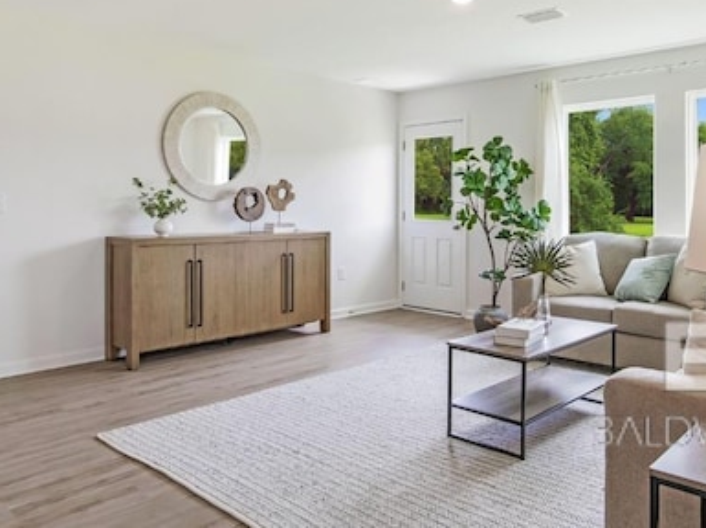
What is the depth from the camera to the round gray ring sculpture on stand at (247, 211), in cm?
527.7
